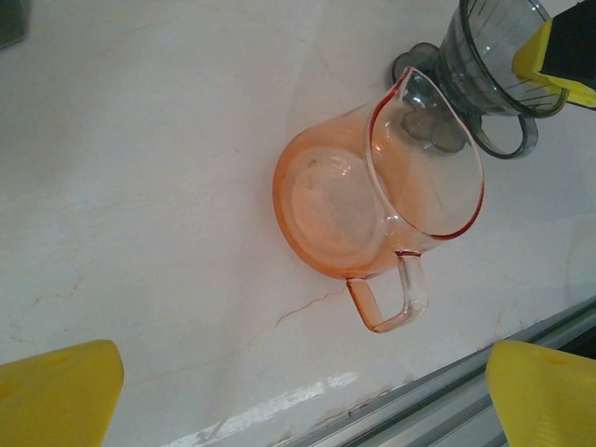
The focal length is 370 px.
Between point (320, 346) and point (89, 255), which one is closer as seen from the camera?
point (89, 255)

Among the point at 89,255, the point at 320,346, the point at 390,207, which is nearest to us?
the point at 390,207

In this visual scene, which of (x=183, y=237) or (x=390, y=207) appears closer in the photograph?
(x=390, y=207)

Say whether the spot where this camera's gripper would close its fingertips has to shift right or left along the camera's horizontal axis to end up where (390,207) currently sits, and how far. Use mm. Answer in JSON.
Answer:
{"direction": "right", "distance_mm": 38}

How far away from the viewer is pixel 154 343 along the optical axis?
7.25 inches

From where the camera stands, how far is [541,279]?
33.1cm

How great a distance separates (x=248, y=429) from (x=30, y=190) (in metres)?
0.164

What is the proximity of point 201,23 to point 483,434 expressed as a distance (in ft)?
1.139

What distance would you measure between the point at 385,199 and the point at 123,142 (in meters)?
0.143

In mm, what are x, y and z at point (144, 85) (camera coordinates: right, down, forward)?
(-89, -79, 210)

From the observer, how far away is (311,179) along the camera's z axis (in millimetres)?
243

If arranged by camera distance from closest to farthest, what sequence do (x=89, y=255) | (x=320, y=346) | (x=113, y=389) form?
(x=113, y=389), (x=89, y=255), (x=320, y=346)

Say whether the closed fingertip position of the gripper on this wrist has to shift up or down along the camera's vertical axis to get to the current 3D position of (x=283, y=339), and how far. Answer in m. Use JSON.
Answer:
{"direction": "down", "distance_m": 0.033}

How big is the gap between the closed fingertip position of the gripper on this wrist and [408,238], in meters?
0.092

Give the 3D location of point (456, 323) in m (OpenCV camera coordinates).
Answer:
(0.119, 0.076, 0.275)

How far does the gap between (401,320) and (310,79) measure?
178mm

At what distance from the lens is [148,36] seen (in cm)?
21.7

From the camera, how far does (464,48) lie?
22.3cm

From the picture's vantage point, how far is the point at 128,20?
213 mm

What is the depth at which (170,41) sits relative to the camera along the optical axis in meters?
0.222

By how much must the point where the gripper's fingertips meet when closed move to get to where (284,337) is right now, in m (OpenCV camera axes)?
(-0.010, 0.032, 0.121)

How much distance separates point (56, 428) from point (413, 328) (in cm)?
22.7

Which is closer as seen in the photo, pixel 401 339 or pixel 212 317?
pixel 212 317

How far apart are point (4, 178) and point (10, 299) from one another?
0.187 feet

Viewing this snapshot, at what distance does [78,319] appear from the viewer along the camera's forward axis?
17.2 cm

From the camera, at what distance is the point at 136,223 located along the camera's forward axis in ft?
0.631

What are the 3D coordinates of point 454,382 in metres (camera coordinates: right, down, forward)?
(0.114, 0.116, 0.264)
